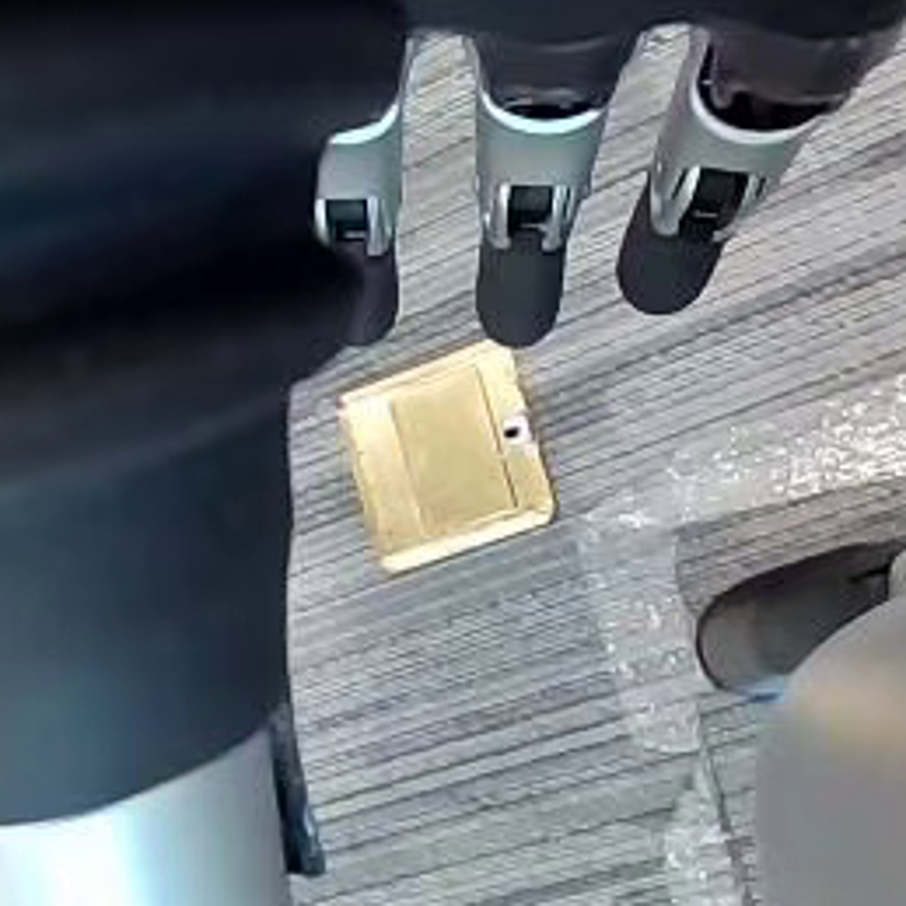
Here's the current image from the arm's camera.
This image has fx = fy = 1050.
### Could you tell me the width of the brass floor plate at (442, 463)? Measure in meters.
~0.106 m

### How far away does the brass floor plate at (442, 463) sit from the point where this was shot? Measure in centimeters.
~61.2 cm

